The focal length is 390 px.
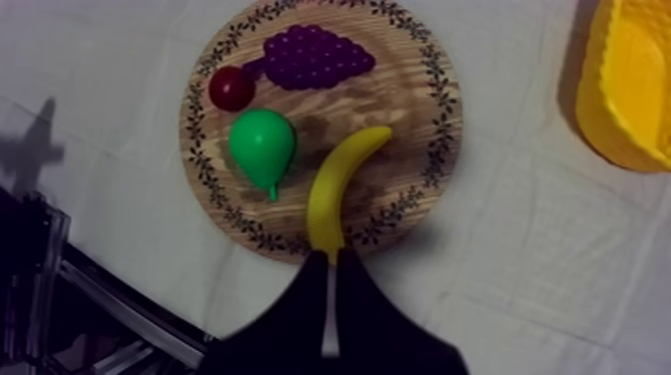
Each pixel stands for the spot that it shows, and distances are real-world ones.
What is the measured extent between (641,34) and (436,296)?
424 millimetres

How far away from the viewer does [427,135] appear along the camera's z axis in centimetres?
37.9

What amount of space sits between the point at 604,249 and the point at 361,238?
11.03 inches

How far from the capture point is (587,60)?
334mm

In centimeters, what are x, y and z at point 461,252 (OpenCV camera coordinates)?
(11.8, 6.6, 38.2)

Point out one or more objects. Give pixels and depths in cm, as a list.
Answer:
- banana (337, 185): 35.8 cm
- basket (629, 89): 36.7 cm
- board (399, 109): 38.9 cm

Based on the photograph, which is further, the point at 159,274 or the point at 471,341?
the point at 159,274

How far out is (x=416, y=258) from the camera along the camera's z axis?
0.386m

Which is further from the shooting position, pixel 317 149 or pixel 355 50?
pixel 317 149

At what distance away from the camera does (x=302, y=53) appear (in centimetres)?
35.4

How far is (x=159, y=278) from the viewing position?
41.4 cm

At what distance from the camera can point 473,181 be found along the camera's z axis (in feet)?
1.259

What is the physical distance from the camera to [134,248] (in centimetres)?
41.9

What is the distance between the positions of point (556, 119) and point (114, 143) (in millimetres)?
529

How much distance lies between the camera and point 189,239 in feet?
1.350

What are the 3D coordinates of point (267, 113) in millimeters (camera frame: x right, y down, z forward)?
(-75, -71, 356)

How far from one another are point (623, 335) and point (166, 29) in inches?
27.12
